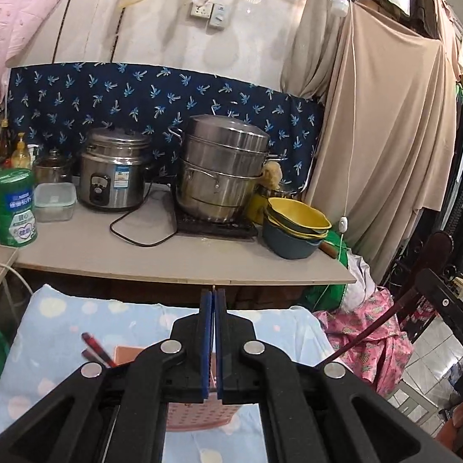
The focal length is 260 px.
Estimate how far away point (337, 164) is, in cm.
106.2
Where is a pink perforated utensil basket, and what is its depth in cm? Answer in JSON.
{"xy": [185, 417], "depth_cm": 28.3}
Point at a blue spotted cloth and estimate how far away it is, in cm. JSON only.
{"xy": [57, 101], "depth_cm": 83.5}
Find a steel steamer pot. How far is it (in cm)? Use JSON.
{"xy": [225, 152], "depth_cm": 72.2}
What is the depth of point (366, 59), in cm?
83.0
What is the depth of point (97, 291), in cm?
62.6
